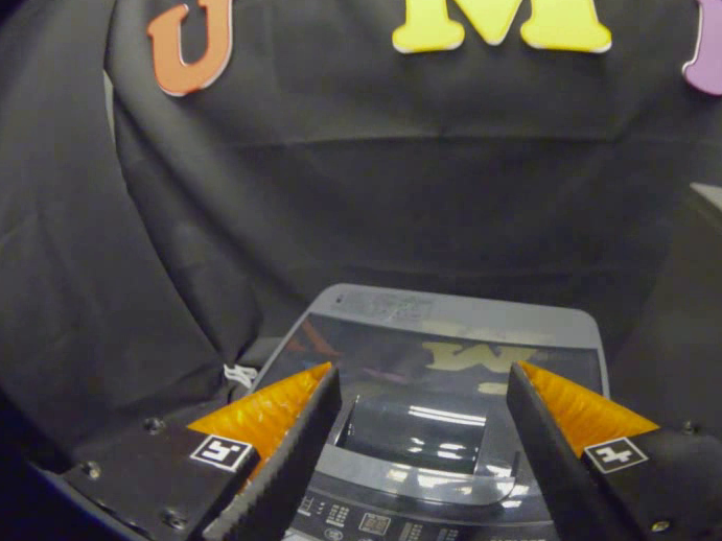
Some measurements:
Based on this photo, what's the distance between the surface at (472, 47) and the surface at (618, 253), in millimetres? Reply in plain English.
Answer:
Roughly 342 millimeters.
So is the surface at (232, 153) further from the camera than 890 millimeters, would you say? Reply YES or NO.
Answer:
NO
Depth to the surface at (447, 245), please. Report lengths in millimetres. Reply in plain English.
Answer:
416 millimeters from the camera.
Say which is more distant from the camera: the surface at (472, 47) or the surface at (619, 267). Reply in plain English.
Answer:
It's the surface at (619, 267).
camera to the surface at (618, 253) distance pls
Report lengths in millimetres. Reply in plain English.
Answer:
342 millimeters or so.
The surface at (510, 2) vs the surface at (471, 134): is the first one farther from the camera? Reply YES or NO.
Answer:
NO
